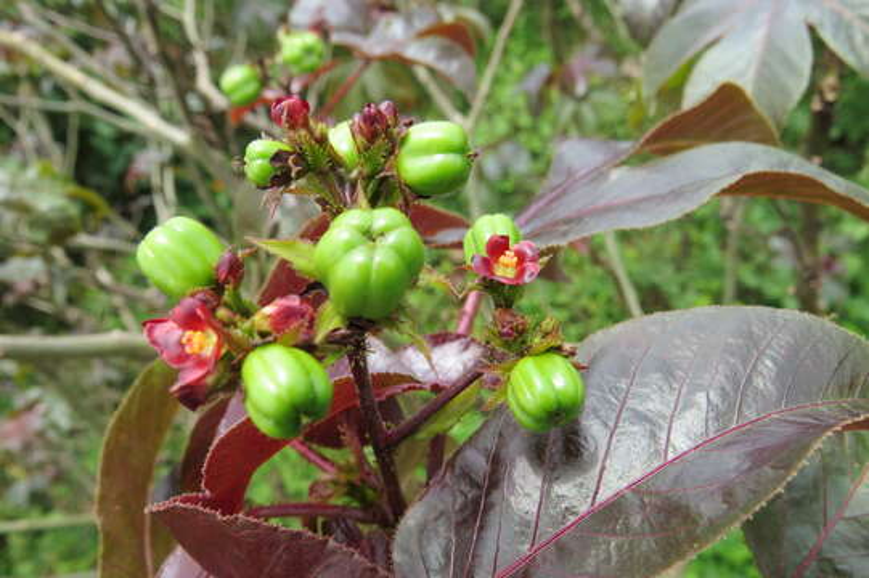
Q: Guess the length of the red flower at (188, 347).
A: 0.5 inches
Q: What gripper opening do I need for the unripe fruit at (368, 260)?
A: 0.5 inches
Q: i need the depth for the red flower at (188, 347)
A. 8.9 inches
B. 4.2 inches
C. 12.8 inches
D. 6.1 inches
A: B
